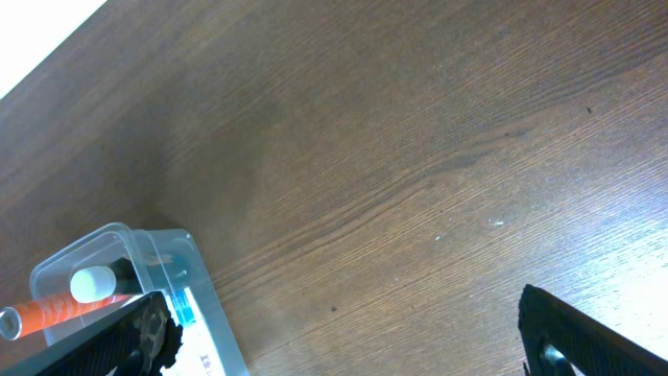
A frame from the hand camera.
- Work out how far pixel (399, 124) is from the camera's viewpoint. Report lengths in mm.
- 337mm
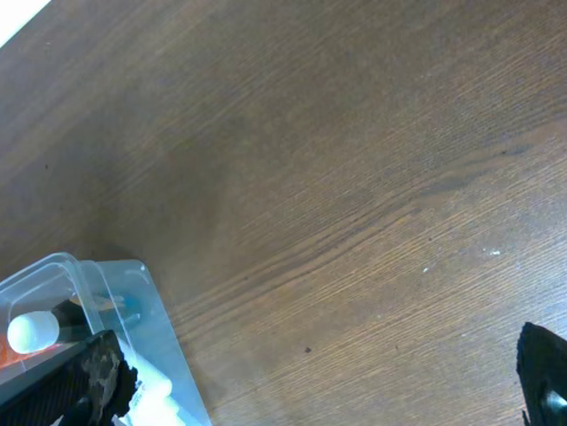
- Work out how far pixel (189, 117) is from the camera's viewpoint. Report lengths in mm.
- 395mm
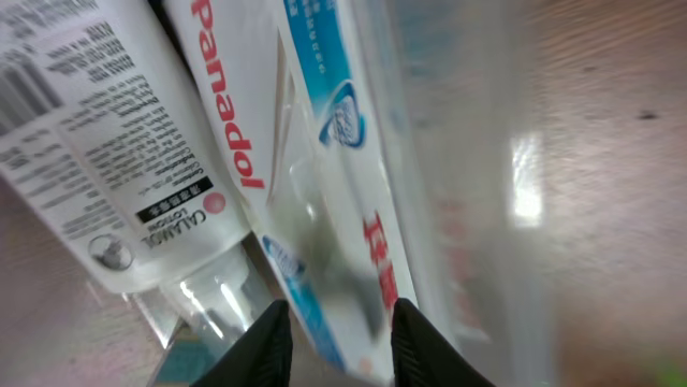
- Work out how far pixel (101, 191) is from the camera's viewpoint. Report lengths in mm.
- 99mm
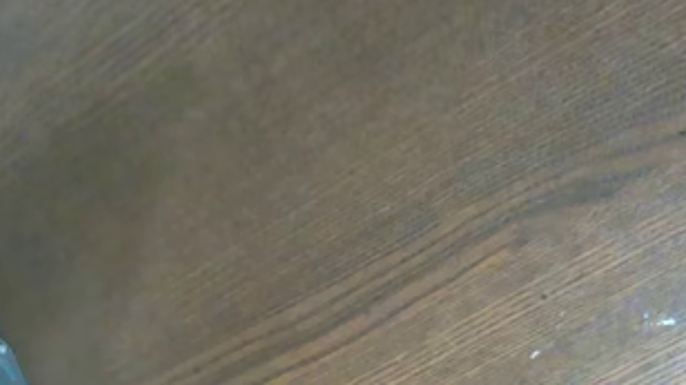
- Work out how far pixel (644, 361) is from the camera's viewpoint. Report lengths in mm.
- 315mm
